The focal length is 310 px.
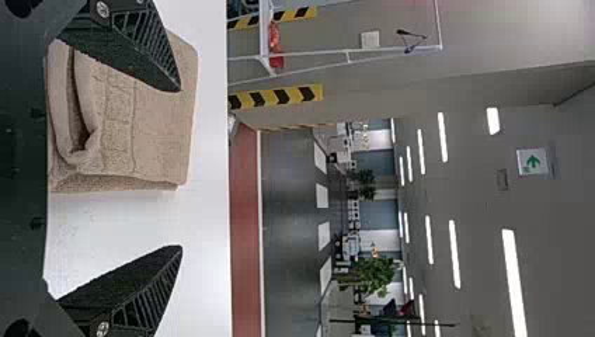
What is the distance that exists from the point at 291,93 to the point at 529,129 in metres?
2.441

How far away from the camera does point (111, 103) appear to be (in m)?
0.263

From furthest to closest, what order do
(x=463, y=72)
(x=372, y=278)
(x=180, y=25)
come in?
(x=372, y=278) → (x=463, y=72) → (x=180, y=25)

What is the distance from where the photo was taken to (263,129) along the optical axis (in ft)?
10.395

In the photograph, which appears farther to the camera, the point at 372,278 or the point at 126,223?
the point at 372,278

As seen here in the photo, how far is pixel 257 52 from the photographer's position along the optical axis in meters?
2.321

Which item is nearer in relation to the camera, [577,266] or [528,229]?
[577,266]

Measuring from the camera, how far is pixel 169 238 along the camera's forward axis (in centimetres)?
38.5

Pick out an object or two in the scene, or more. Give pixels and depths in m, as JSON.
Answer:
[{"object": "white sign", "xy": [532, 163], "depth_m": 2.643}]

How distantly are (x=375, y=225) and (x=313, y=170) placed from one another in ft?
19.673

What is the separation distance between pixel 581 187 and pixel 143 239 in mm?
3056

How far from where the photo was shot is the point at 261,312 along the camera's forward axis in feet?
9.862

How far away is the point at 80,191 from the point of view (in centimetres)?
24.7

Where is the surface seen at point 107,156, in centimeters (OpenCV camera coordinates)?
(-16.2, -0.9, 25.1)

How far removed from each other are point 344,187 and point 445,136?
20.236ft

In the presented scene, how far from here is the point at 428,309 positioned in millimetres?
8805

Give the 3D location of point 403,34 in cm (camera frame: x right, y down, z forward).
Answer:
(67.2, -88.1, 201.0)

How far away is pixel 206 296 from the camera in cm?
46.8
